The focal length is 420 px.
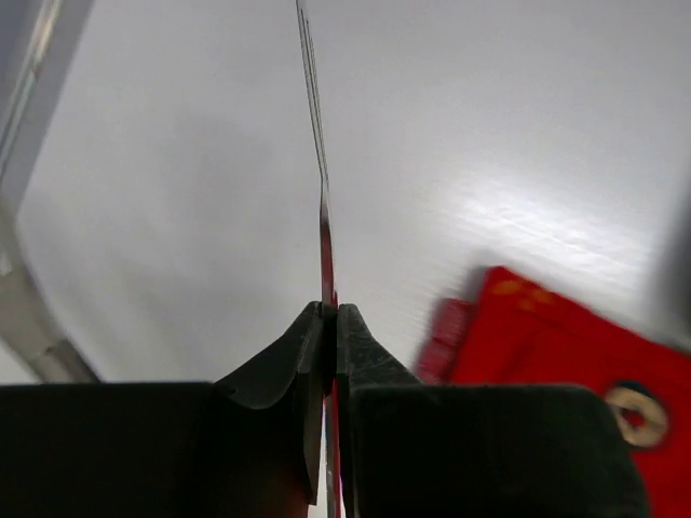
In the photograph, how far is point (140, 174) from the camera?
0.248 metres

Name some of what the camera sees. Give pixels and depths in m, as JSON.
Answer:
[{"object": "thin flat red-and-white sheet", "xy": [321, 194], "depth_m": 0.245}]

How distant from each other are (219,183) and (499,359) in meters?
0.187

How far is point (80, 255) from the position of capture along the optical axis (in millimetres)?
249

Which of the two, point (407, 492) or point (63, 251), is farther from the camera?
point (63, 251)

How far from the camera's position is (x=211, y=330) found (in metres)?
0.248

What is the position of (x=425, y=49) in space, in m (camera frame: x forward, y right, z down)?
(0.244, 0.045, -0.126)

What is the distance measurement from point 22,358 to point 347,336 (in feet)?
0.821

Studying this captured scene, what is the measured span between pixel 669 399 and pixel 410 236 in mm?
166

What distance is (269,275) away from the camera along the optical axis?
0.807 feet

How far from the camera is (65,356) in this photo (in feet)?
0.826

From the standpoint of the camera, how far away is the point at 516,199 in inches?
9.56

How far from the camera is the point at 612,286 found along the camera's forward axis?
0.242m

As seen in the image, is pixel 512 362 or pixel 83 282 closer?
pixel 512 362

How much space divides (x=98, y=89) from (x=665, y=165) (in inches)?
13.17

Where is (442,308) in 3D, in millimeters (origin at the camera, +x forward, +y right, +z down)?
(239, 53, 24)

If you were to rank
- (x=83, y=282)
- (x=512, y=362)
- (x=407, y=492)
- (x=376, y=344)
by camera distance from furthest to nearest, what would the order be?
(x=83, y=282)
(x=512, y=362)
(x=376, y=344)
(x=407, y=492)

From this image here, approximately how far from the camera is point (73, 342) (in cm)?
25.0
